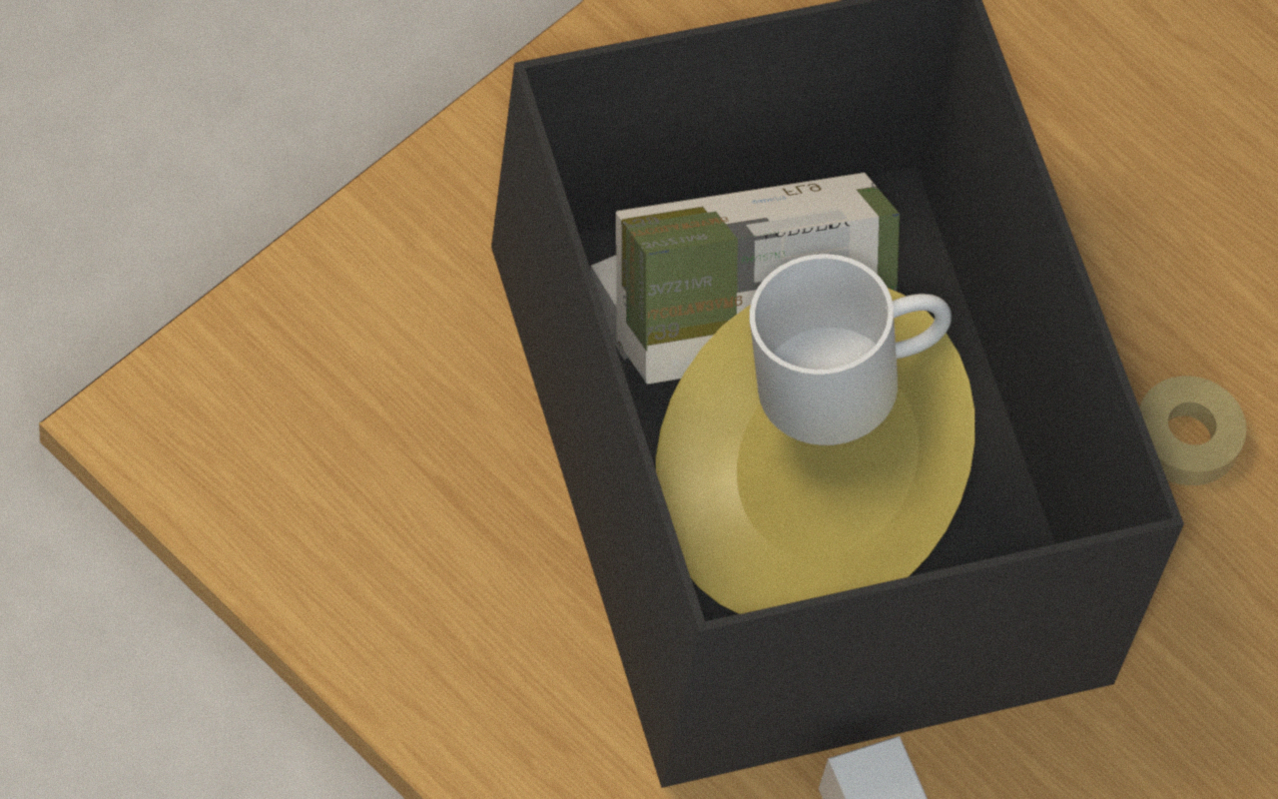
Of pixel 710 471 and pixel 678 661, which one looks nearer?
pixel 678 661

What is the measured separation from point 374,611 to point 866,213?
1.307ft

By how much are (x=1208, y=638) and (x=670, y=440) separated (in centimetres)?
36.7

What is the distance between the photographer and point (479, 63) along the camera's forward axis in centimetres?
398.8

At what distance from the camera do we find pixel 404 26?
400.0cm

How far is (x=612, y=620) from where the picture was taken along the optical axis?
2.766 metres

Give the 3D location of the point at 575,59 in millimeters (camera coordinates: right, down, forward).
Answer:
(-39, -210, 2720)

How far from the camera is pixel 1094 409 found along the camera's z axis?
8.859 ft

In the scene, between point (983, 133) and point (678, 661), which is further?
point (983, 133)

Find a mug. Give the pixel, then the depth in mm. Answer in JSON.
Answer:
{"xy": [832, 347], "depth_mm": 2727}

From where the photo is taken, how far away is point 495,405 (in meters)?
2.846

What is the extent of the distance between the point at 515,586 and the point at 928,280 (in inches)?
14.18

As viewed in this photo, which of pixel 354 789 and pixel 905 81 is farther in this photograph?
pixel 354 789

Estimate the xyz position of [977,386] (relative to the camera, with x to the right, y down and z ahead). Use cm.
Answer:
(22.2, -0.9, 288.4)

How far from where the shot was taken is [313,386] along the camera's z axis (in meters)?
2.840

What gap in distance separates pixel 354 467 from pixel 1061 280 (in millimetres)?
468

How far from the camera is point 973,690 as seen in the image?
2.732m

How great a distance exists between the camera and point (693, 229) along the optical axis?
2766mm
